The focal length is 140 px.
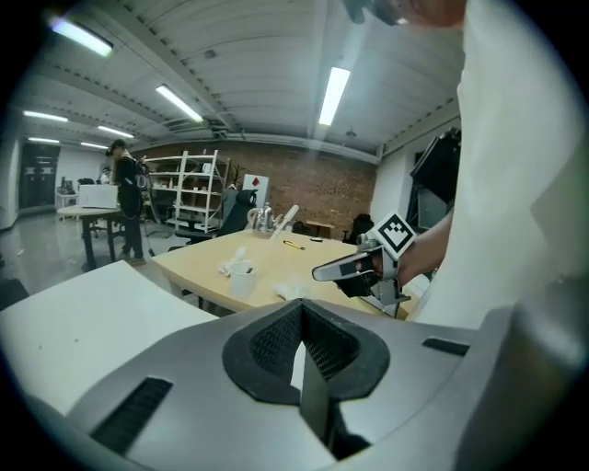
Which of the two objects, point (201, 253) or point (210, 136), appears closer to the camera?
point (201, 253)

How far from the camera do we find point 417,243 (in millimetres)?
201

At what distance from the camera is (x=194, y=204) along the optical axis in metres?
3.30

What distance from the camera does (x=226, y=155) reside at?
10.573 ft

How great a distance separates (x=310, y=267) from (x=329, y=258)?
0.18 m

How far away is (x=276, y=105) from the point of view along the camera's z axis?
6.862ft

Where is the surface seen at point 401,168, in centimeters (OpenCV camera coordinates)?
(198.1, -123.1, 213.9)

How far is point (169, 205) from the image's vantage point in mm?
2384

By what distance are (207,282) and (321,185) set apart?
335.8cm

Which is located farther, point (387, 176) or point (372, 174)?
point (372, 174)

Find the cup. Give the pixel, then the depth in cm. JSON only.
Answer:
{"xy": [242, 275], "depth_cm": 30.0}

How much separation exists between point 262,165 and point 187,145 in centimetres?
265.8

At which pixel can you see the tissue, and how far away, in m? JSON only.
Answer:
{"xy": [289, 291], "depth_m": 0.378}

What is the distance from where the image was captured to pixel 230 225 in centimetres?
125.7

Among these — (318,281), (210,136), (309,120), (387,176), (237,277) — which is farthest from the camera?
(210,136)

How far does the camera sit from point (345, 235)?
131.65 inches

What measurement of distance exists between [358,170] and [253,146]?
109.00 inches

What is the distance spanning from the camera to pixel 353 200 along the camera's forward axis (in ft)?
10.82

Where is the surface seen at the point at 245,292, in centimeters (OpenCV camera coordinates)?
(-12.9, 14.8, 31.6)
